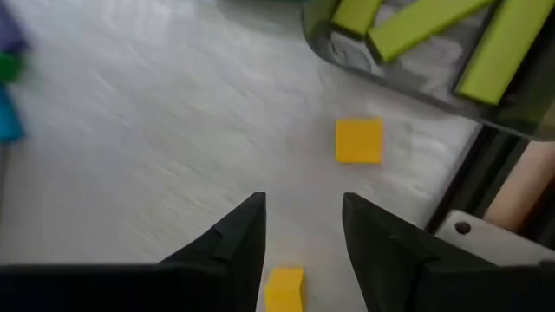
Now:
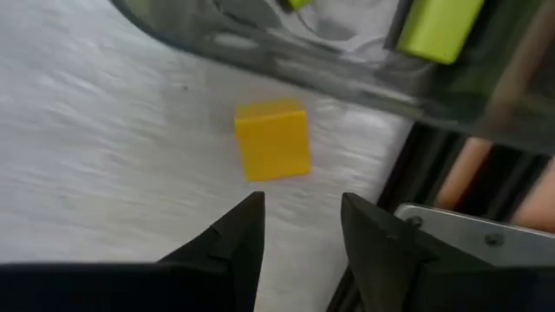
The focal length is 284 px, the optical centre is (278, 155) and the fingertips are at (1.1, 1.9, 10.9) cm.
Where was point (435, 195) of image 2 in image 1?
[486, 207]
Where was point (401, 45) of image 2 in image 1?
[457, 89]
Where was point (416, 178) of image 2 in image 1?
[468, 188]
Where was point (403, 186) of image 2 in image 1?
[458, 194]
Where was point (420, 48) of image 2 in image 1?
[471, 91]
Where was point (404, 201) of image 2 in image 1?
[455, 208]
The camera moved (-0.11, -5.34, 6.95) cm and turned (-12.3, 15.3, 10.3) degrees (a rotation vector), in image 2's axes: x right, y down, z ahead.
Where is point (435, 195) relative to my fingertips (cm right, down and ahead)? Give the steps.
In image 1: (486, 207)
Lens distortion: small
Without the rotation = (486, 207) rotated by (12.3, -15.3, -10.3) degrees = (386, 116)
Parallax in y = 116 − 195 = -79 px
Pixels from centre = 116 − 155 = -39 px
Depth = (focal length × move down − pixels from centre × move ahead) ÷ parallax = (284 × (-5.34) − (-39) × 6.95) ÷ (-79) = (-1516.56 − (-271.05)) ÷ (-79) = -1245.51 ÷ (-79) = 15.8 cm
Right of the camera ≈ 8.9 cm
Down from the camera ≈ 2.2 cm
From the fingertips = (right, down, depth) − fingertips = (8.9, 2.2, 15.8) − (1.1, 1.9, 10.9) = (7.8, 0.3, 4.9) cm
Between the fingers? no
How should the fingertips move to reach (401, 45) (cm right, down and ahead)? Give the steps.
In image 1: (457, 89)
Lens distortion: small
Without the rotation = (457, 89) rotated by (12.3, -15.3, -10.3) degrees = (356, 8)
Parallax in x = 356 − 401 = -45 px
Pixels from centre = 356 − 278 = 78 px
Depth = (focal length × move right − pixels from centre × move ahead) ÷ parallax = (284 × (-0.11) − 78 × 6.95) ÷ (-45) = (-31.24 − 542.1) ÷ (-45) = -573.34 ÷ (-45) = 12.7 cm
Right of the camera = (x − centre x) × depth ÷ focal length = (401 − 278) × 12.7 ÷ 284 = 5.5 cm
Down from the camera = (y − centre y) × depth ÷ focal length = (45 − 155) × 12.7 ÷ 284 = -4.9 cm
From the fingertips = (right, down, depth) − fingertips = (5.5, -4.9, 12.7) − (1.1, 1.9, 10.9) = (4.4, -6.8, 1.8) cm
Between the fingers? no
